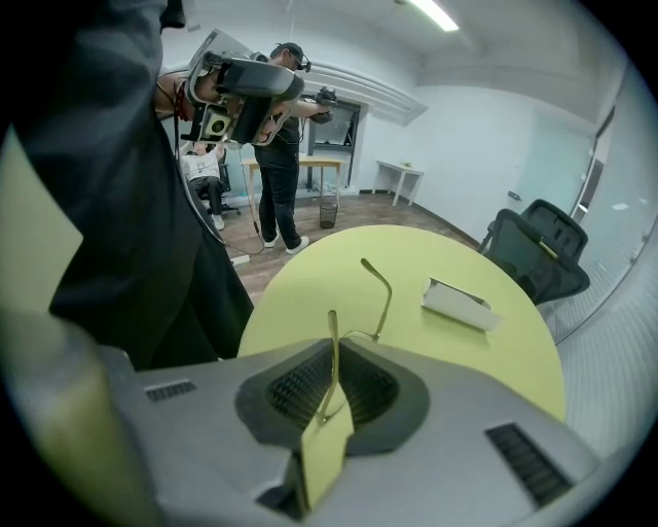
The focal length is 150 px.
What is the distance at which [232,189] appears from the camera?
237.1 cm

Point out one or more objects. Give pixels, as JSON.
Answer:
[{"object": "glasses", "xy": [333, 328]}]

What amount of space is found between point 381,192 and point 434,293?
373.5 cm

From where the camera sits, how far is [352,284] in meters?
0.315

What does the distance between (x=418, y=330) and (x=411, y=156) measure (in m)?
3.647

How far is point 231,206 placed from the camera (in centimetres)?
232.9

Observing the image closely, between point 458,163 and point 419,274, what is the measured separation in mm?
2945

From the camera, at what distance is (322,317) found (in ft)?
0.831

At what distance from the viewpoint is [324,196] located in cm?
289.5

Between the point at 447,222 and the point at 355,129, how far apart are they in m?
2.599

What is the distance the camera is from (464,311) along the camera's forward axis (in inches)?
9.24

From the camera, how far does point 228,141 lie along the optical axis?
163mm

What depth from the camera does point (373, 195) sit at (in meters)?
3.279

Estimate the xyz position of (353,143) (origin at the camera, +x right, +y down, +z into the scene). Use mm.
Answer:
(400, -2502, 2762)

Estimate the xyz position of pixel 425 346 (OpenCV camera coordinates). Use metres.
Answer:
(0.155, 0.142, 0.222)

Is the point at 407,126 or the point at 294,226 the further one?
the point at 407,126

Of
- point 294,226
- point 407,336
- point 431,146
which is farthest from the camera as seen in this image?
point 431,146
